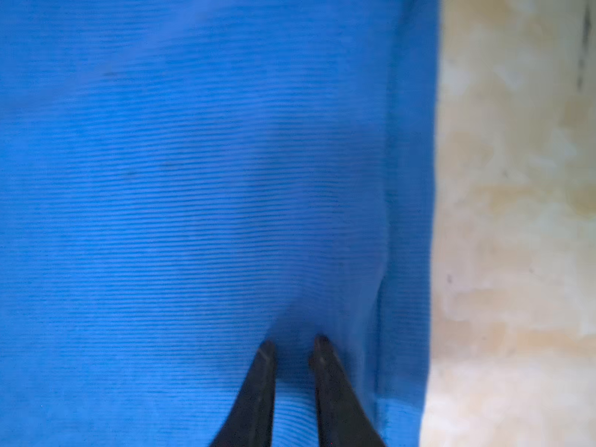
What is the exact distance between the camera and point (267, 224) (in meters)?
0.090

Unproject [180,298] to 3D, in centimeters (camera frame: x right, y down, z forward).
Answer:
(-4.4, 2.6, 9.3)

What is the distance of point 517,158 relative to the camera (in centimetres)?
8.8

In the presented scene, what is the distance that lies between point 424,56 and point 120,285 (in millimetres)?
131

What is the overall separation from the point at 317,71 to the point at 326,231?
0.050 metres

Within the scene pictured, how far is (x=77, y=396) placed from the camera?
0.321 ft

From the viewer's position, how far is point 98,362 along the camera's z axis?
9.6 centimetres

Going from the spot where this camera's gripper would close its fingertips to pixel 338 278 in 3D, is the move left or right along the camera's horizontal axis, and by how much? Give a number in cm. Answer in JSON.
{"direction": "right", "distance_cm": 1.7}

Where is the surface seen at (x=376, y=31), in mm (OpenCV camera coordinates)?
(26, -59, 82)

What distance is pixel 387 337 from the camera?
96 millimetres

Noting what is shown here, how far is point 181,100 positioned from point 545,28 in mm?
123

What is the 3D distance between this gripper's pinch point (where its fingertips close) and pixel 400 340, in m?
0.042

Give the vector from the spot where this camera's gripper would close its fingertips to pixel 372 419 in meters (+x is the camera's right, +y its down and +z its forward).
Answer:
(0.032, 0.023, 0.005)

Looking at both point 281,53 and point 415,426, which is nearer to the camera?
point 281,53

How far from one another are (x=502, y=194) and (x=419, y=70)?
0.164 feet

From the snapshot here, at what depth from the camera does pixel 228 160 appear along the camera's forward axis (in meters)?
0.086

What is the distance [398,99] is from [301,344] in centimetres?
8.9

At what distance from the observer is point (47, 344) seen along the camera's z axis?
9.5cm

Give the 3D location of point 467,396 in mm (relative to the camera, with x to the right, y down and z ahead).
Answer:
(66, 63, 100)

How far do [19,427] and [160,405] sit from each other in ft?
0.187

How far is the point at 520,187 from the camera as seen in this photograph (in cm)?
9.0

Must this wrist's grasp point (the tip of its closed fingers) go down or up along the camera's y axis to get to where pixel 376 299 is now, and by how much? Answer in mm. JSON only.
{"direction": "up", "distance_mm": 22}

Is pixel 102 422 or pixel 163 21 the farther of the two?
pixel 102 422

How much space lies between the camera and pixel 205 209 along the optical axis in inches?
3.49
